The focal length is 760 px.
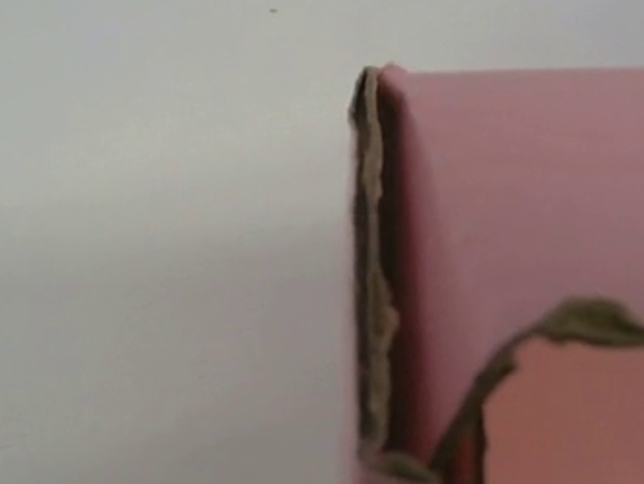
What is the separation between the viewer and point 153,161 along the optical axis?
0.243 metres

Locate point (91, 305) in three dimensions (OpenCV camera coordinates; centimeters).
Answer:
(-6.3, 1.8, 20.7)

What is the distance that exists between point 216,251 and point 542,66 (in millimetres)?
145

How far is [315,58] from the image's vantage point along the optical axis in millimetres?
278

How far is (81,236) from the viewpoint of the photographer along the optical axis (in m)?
0.222

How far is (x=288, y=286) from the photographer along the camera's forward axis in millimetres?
215

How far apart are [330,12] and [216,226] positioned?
11.3 centimetres

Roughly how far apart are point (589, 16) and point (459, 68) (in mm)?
66

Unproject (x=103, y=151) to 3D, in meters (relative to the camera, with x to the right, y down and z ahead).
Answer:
(-0.069, -0.028, 0.244)

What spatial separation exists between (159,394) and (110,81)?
12.2 centimetres

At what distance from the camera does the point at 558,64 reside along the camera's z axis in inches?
11.22

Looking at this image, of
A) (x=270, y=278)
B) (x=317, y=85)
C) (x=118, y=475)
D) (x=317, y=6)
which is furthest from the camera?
(x=317, y=6)

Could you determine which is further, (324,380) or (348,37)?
(348,37)

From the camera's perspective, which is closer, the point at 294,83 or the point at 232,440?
the point at 232,440

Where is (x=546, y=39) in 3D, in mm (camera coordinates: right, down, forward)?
(85, -76, 294)

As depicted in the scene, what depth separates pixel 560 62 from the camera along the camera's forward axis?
0.937 feet

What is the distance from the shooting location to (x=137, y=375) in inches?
7.66

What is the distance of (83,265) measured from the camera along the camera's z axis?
0.216 m

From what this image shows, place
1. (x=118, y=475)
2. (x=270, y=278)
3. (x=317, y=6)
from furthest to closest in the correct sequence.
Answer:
(x=317, y=6) > (x=270, y=278) > (x=118, y=475)

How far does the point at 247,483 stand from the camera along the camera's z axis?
17.8cm

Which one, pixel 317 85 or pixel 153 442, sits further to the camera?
pixel 317 85

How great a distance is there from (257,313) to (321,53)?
11.5 cm

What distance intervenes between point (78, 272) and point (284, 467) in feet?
0.270
